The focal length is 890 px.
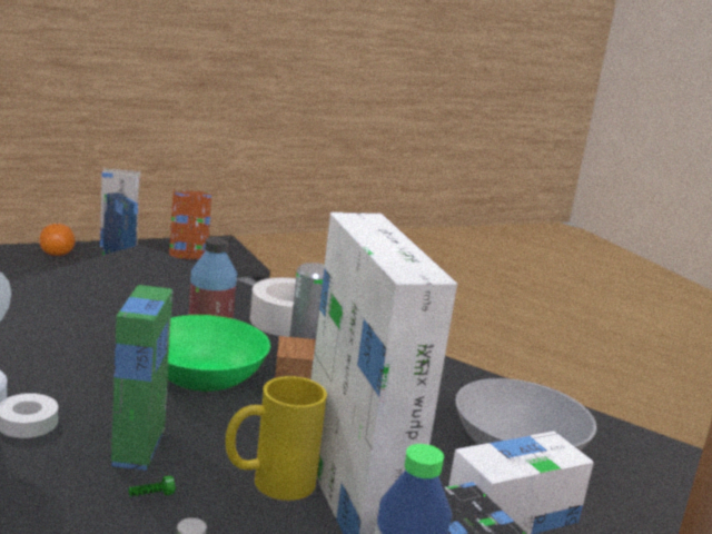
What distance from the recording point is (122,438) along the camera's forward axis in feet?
3.053

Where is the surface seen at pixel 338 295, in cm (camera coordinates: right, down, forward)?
(-1.7, 2.9, 90.1)

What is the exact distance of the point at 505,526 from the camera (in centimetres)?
80.2

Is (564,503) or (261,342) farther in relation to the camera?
(261,342)

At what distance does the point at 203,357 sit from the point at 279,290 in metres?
0.221

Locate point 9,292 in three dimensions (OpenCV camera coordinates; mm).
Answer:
(-383, 28, 984)

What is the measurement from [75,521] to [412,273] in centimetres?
40.2

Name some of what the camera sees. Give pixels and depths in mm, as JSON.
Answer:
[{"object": "box", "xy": [528, 478], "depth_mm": 889}, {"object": "bowl", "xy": [522, 412], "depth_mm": 1134}, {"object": "mug", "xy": [284, 437], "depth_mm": 901}]

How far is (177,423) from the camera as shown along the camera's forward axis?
1041 millimetres

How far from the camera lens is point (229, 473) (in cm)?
95.8

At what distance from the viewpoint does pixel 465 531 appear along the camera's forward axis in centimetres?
78.8

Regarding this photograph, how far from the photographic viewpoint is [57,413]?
3.290 feet

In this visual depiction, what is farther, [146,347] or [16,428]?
[16,428]

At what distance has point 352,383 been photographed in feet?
2.823

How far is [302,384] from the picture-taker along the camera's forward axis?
3.112 ft

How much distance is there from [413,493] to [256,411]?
246 mm

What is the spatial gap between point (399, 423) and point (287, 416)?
0.452 feet
